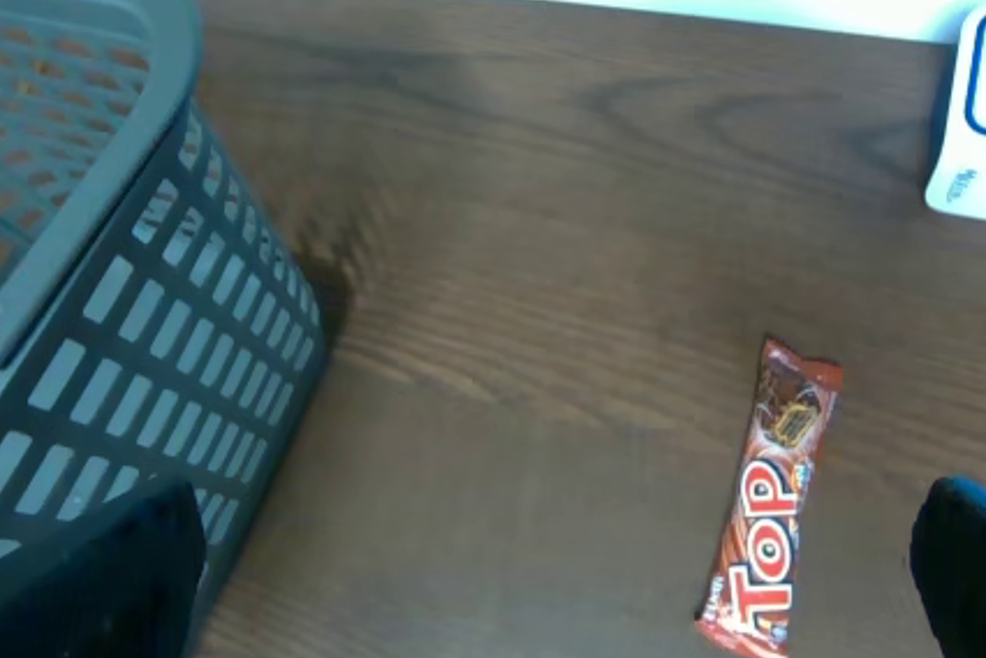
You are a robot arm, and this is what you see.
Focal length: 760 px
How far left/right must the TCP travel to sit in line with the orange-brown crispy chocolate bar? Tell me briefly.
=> 11.1 cm right or so.
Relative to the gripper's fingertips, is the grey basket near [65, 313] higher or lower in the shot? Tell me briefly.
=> The grey basket near [65, 313] is higher in the shot.
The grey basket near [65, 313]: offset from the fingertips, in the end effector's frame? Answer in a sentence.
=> Shift 16.8 cm left, 6.1 cm down and 15.2 cm forward.
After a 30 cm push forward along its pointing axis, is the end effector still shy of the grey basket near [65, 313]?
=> No
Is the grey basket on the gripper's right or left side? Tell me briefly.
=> Left, no doubt.
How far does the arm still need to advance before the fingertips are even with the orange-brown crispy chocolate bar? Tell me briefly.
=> Estimated 22.2 cm.
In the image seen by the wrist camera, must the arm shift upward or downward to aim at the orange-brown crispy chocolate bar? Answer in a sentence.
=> I'd say down.
